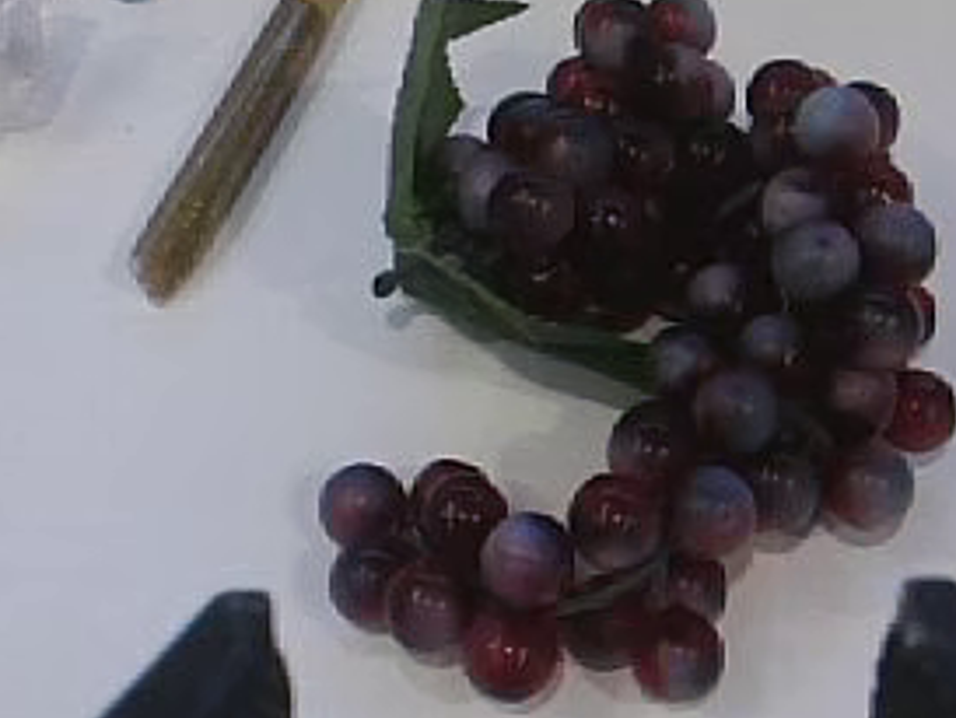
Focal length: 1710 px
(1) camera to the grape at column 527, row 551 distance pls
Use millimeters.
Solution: about 332 millimeters
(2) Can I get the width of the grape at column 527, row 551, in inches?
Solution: about 0.7 inches
